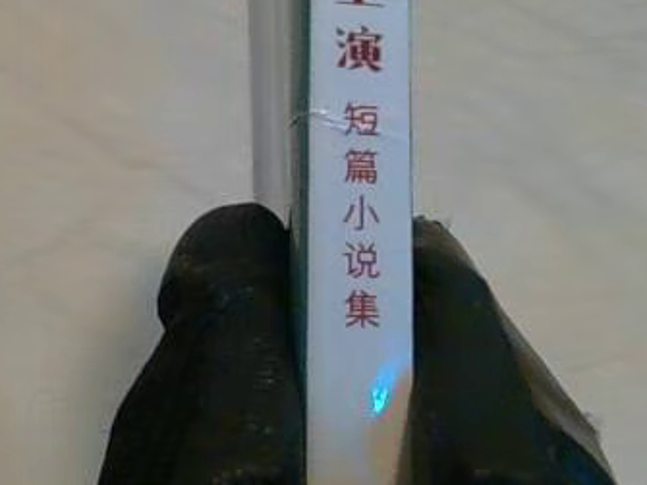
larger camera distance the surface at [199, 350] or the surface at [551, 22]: surface at [551, 22]
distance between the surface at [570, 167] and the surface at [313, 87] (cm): 39.8
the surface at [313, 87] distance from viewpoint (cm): 7.2
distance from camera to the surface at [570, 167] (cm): 44.5
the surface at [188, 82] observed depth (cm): 41.7
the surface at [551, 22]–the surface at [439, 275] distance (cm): 51.2
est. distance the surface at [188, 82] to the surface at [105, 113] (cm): 5.2
